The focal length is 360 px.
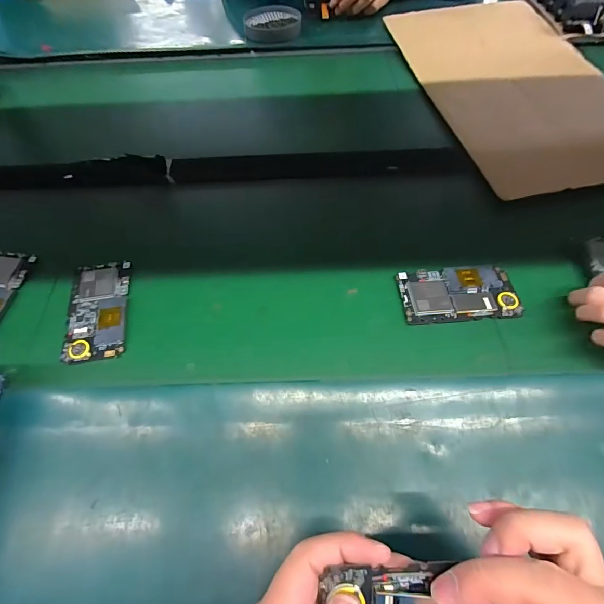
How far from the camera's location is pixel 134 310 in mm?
395

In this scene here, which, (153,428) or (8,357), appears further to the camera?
(8,357)

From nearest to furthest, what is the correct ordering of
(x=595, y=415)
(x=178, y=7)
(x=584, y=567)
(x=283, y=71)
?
(x=584, y=567), (x=595, y=415), (x=283, y=71), (x=178, y=7)

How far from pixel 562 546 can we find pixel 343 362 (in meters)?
0.237

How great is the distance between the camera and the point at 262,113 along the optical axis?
27.35 inches

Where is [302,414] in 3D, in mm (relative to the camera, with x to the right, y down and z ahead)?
(0, 104, 333)

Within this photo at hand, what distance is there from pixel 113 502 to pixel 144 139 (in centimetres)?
66.6

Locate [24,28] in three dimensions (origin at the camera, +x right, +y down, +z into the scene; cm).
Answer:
(-90.3, -88.5, 112.3)

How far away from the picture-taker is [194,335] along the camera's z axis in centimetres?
39.0

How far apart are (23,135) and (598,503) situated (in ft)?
3.211

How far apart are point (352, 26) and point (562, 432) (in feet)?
2.673

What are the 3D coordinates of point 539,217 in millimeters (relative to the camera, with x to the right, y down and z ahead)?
(316, -113, 496)

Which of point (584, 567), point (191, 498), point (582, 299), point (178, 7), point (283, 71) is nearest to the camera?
point (584, 567)

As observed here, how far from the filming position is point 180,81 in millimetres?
702

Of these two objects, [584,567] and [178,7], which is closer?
[584,567]

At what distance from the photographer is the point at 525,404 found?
13.34 inches

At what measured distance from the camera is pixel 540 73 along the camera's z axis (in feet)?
1.988

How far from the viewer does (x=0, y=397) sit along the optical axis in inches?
13.27

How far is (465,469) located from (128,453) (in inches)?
11.70

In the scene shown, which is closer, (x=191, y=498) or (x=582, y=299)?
(x=191, y=498)

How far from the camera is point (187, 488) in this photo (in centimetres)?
30.7

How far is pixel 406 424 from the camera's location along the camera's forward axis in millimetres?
331

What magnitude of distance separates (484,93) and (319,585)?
0.712 meters
